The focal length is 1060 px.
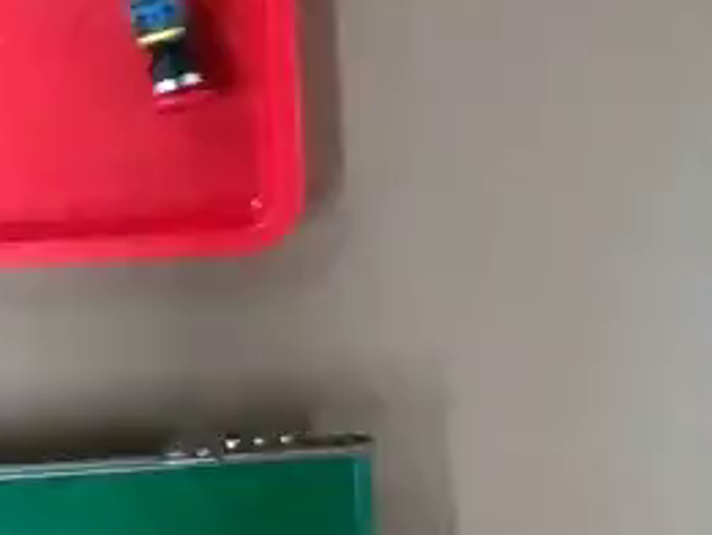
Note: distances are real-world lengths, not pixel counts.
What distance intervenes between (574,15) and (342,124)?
14.8 centimetres

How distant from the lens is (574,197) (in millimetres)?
621

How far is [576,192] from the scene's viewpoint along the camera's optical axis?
2.035 ft

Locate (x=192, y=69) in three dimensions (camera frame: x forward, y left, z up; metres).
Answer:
(0.577, 0.090, 0.109)

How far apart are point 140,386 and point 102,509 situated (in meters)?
0.09

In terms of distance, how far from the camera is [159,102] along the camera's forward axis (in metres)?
0.61

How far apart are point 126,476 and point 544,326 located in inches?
10.00

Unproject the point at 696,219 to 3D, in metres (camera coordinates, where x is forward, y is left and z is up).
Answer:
(0.623, -0.200, 0.028)

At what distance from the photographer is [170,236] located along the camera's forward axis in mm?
589

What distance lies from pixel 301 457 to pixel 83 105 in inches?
9.36

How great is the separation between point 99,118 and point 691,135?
344 mm

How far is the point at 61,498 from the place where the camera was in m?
0.56

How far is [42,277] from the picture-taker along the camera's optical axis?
620 millimetres

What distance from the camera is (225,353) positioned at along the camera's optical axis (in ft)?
2.06

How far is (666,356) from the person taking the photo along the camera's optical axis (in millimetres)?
632

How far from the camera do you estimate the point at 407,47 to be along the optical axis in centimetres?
60.9

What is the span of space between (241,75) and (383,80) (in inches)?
3.23

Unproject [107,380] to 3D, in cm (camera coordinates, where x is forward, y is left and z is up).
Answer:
(62.8, 14.8, -6.7)
